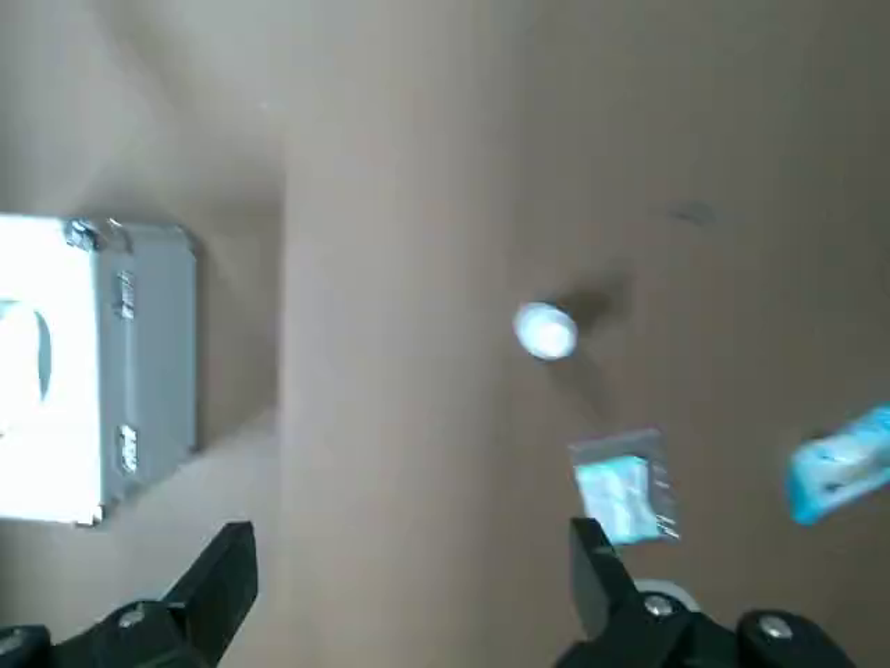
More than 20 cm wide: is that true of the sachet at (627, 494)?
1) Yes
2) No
2)
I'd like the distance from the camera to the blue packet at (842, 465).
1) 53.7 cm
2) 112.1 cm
1)
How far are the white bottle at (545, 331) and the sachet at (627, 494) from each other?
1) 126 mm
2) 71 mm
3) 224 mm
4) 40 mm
3)
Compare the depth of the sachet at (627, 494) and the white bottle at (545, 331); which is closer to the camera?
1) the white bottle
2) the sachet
1)
